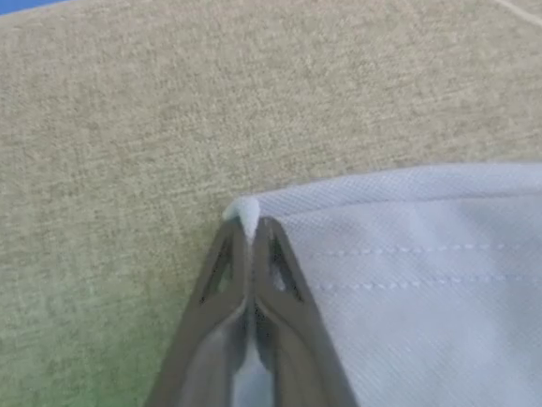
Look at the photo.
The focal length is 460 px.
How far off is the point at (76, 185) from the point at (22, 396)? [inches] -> Measured point to point, the point at (22, 396) and the point at (76, 185) are 1.8 in apart.
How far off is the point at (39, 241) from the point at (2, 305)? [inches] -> Measured point to point, the point at (2, 305) and the point at (39, 241) are 0.6 in apart.
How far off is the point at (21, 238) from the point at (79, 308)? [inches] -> Measured point to point, the point at (79, 308) and the point at (21, 238) are 0.8 in apart.
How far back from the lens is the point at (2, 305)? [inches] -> The point at (2, 305) sits 3.7 in from the camera.
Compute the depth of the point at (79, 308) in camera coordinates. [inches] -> Judging by eye, the point at (79, 308) is 3.7 in from the camera.
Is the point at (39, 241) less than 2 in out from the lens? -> No
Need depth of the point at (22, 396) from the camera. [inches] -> The range from the camera to the point at (22, 396) is 3.6 in.
